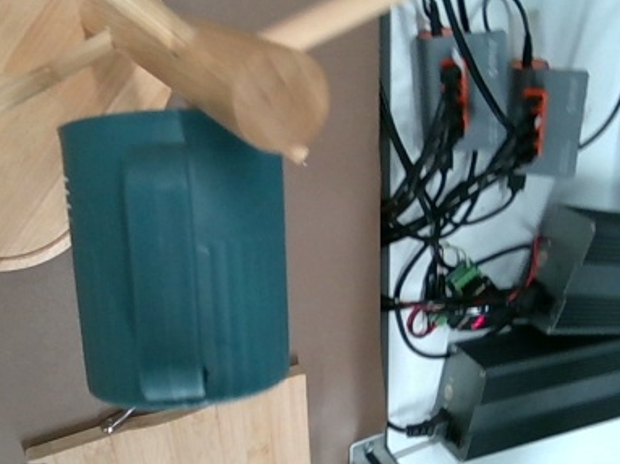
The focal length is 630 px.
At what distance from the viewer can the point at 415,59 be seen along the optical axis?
501 mm

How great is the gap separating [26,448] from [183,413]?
126mm

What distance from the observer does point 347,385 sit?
597mm

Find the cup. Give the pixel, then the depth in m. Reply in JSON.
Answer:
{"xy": [178, 261], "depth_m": 0.182}

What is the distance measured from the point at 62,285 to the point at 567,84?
41.9 centimetres

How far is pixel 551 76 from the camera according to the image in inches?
20.41

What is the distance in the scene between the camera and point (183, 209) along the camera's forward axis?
182 mm

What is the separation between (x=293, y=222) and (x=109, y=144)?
318 millimetres

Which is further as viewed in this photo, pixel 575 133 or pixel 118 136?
pixel 575 133

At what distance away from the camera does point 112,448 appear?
48.9 cm

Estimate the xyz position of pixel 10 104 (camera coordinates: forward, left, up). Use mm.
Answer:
(257, 125, 53)

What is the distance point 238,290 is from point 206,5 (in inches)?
10.87

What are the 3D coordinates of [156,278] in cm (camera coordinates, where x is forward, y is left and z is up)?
(18.0, 4.5, -1.4)

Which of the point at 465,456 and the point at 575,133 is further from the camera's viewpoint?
the point at 465,456

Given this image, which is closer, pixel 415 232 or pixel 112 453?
pixel 112 453

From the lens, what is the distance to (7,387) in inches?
17.67

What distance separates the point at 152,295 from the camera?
0.590 ft

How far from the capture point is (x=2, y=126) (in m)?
0.376
